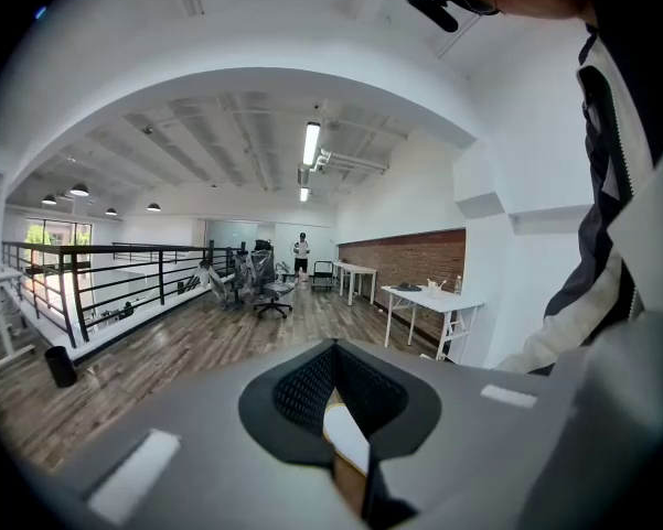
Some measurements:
The distance from the camera to pixel (469, 273) is 4.2 ft.
The actual distance between pixel (303, 313) and pixel (394, 209) is close to 7.7 ft.
The segment joining pixel (342, 336) and pixel (469, 273) has a length of 5.3 ft.
The image puts pixel (321, 322) at a depth of 8.1 ft.
The z-distance from the camera to pixel (463, 177) is 3.7 ft.
From where the picture was taken, pixel (394, 209) is about 8.6 ft away.
From where the picture was taken, pixel (303, 313) is about 9.2 ft away.
